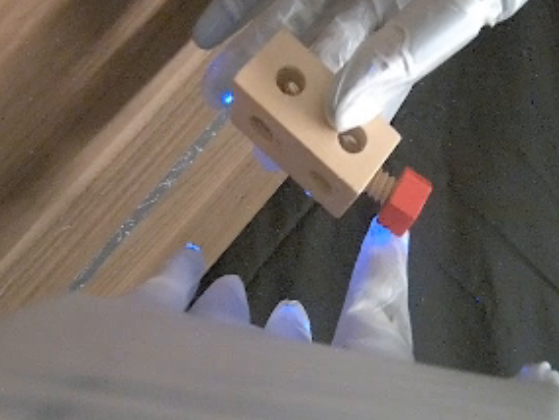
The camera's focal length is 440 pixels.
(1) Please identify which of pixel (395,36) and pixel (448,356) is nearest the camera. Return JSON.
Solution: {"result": "pixel (395,36)"}
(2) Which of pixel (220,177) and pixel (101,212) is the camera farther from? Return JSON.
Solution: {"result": "pixel (220,177)"}
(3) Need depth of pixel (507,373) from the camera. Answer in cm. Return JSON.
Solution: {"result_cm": 56}
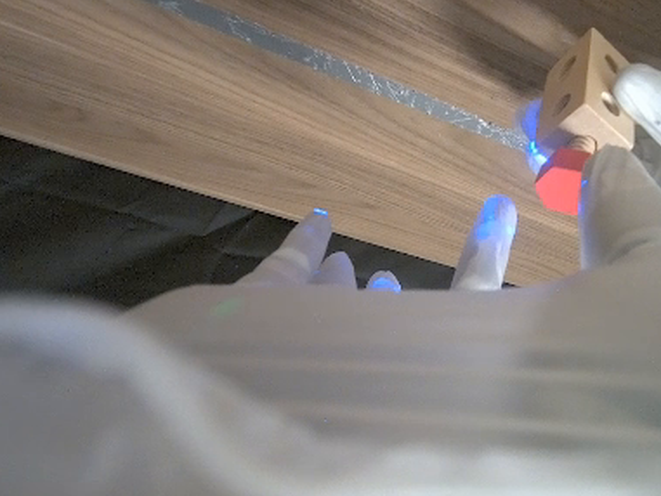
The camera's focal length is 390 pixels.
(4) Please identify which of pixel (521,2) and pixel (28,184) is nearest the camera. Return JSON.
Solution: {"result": "pixel (521,2)"}
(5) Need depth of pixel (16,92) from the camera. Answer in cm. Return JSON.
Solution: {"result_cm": 44}
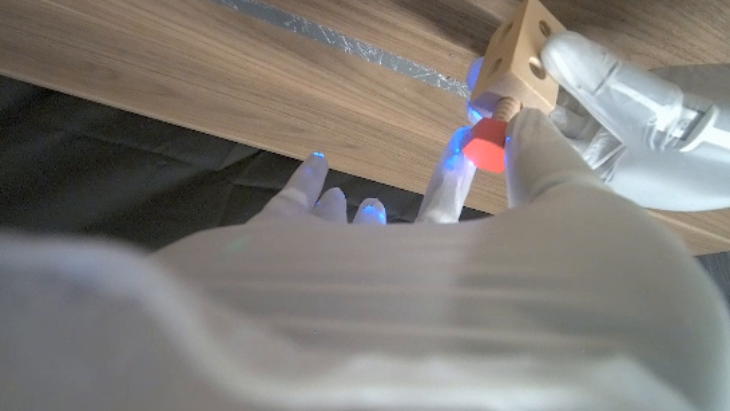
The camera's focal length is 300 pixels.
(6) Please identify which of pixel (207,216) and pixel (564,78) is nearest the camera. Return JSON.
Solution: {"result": "pixel (564,78)"}
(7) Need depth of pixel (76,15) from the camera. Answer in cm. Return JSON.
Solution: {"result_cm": 32}
